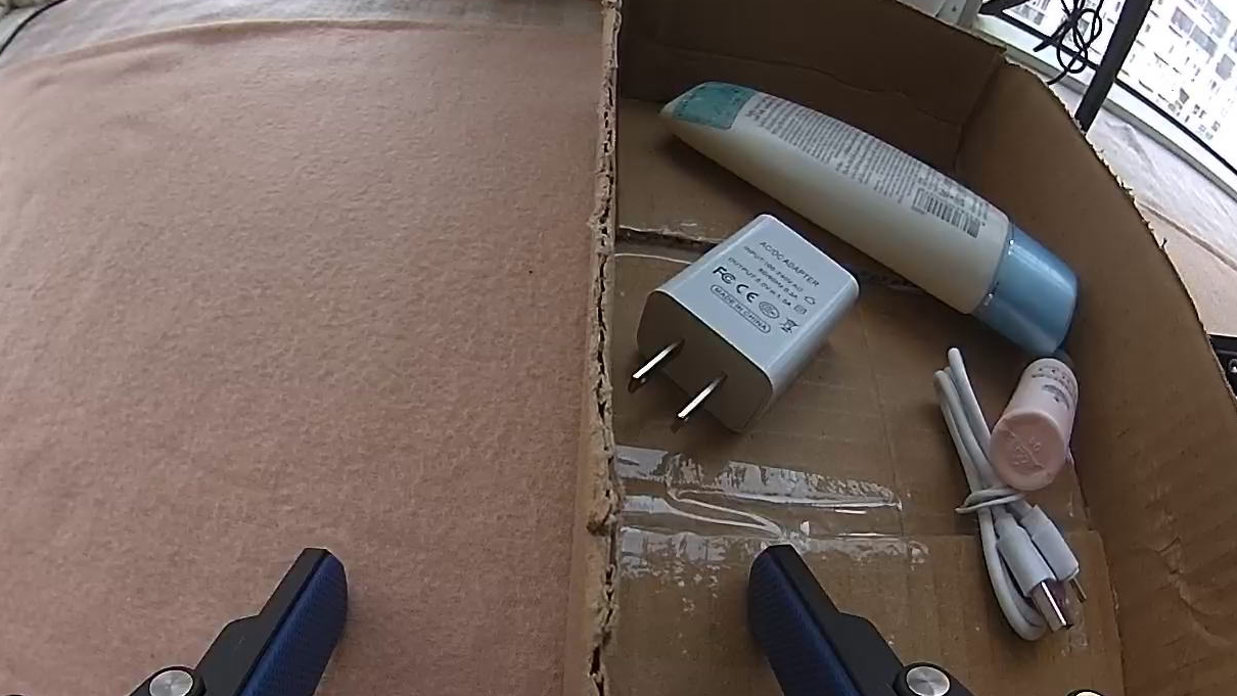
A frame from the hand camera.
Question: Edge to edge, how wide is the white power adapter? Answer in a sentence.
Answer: A grasp on the white power adapter requires a jaw opening of about 0.034 metres.

